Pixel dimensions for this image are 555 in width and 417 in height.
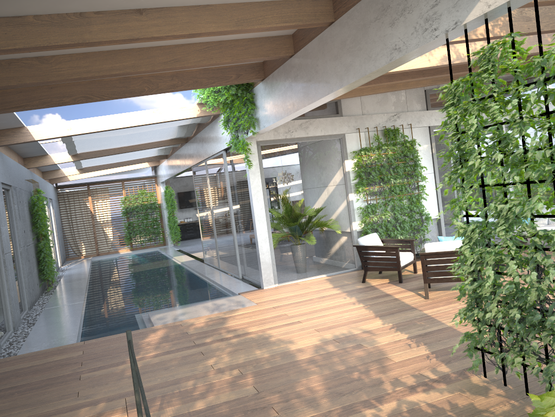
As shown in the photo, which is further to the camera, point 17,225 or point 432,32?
point 17,225

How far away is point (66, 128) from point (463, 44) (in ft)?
22.7

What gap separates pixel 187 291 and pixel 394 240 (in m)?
4.29

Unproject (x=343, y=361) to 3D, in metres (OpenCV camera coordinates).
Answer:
(0.64, 1.47, 4.64)

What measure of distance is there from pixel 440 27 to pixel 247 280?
707cm

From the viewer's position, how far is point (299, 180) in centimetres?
897

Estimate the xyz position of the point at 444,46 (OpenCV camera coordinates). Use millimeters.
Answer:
(2545, -2462, 7339)

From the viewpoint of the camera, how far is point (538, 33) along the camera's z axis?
2978 mm

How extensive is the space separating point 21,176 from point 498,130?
10447 mm

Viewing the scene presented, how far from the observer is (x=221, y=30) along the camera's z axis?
15.4 ft

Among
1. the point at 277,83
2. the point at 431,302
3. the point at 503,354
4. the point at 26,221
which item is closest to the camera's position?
the point at 503,354

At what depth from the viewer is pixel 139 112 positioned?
9.17 metres

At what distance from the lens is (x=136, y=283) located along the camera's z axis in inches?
466

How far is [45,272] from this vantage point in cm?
1115

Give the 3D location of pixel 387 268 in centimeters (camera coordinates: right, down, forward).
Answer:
(179, 97, 782)

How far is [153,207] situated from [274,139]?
13.3 metres

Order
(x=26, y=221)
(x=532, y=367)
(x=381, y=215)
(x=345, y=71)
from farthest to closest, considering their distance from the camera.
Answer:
1. (x=26, y=221)
2. (x=381, y=215)
3. (x=345, y=71)
4. (x=532, y=367)

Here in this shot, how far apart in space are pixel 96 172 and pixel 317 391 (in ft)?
55.9

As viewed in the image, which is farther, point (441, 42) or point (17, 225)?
point (17, 225)

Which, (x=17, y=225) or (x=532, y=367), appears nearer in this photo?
(x=532, y=367)

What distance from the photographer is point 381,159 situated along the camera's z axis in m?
9.29

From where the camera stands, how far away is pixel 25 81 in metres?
5.09

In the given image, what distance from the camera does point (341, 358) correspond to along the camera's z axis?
472 centimetres
